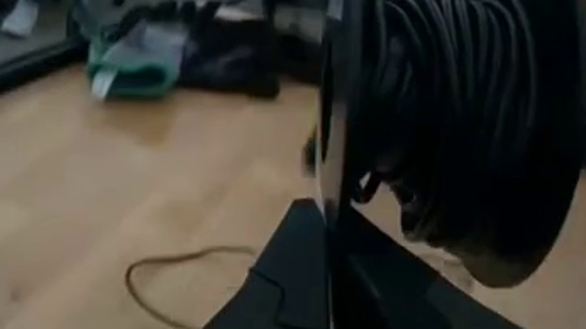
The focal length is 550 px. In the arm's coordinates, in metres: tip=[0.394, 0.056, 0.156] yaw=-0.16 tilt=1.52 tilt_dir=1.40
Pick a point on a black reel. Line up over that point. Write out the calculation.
Black reel: pixel (456, 90)
Going straight down, the gripper lands at: (335, 230)
Error right in the image ≈ 0.015 m
Error up in the image ≈ 0.003 m
Image right, in the arm's axes = (cos(yaw), sin(yaw)) = (cos(-0.16), sin(-0.16)) = (0.987, -0.159)
Image up, in the arm's axes = (-sin(yaw), cos(yaw)) = (0.159, 0.987)
Move = error right · image right + error up · image up = 0.015 · (0.987, -0.159) + 0.003 · (0.159, 0.987) = (0.015, 0.001) m
Goal = tip + move = (0.394, 0.056) + (0.015, 0.001) = (0.409, 0.057) m
Length of the move = √(0.015² + 0.001²) = 0.015 m
Lined up before moving (within 0.02 m)? 0.015 < 0.02, so yes
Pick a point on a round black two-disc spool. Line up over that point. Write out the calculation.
Round black two-disc spool: pixel (505, 260)
Going straight down, the gripper lands at: (335, 230)
Error right in the image ≈ 0.032 m
Error up in the image ≈ -0.007 m
Image right, in the arm's axes = (cos(yaw), sin(yaw)) = (cos(-0.16), sin(-0.16)) = (0.987, -0.159)
Image up, in the arm's axes = (-sin(yaw), cos(yaw)) = (0.159, 0.987)
Move = error right · image right + error up · image up = 0.032 · (0.987, -0.159) + (-0.007) · (0.159, 0.987) = (0.030, -0.012) m
Goal = tip + move = (0.394, 0.056) + (0.030, -0.012) = (0.424, 0.044) m
Length of the move = √(0.030² + (-0.012)²) = 0.032 m
Lined up before moving (within 0.02 m)? 0.032 ≥ 0.02, so no
